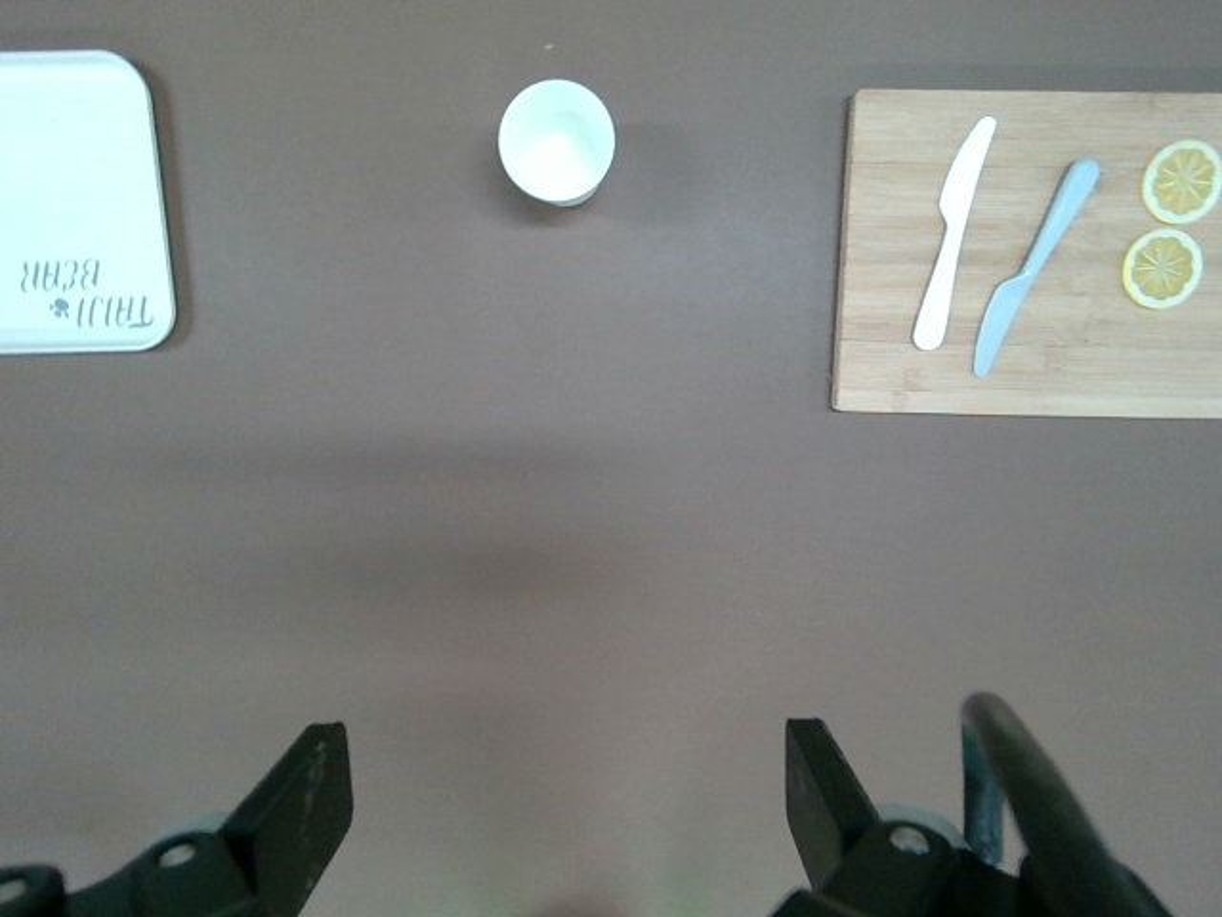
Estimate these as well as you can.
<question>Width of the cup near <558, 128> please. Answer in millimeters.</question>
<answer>75 millimeters</answer>
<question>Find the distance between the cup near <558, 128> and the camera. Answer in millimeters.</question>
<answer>517 millimeters</answer>
